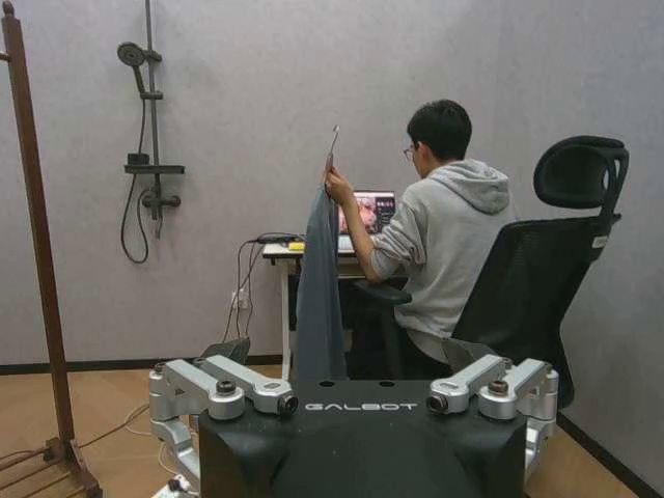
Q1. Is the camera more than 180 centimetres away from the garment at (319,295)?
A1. No.

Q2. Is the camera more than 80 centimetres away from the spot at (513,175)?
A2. Yes.

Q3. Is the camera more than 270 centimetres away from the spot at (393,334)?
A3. No.

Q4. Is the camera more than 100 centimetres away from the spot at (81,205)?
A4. Yes.

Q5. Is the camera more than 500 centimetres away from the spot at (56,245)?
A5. No.

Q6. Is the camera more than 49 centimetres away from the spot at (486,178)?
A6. Yes.

